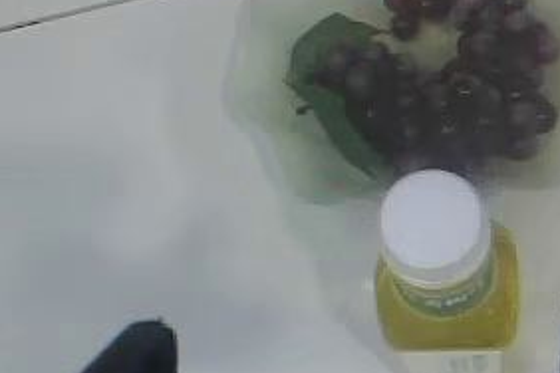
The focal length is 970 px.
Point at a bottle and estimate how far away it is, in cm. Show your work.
Pixel: (449, 302)
Endpoints: (376, 287), (519, 287)
Apparent span = 519 - 376 = 143 px
Physical span ≈ 5.8 cm
Depth = focal length * physical span / apparent span = 970 * 5.8 / 143 = 39.3 cm
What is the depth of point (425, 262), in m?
0.339
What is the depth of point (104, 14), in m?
0.671
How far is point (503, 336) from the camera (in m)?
0.401
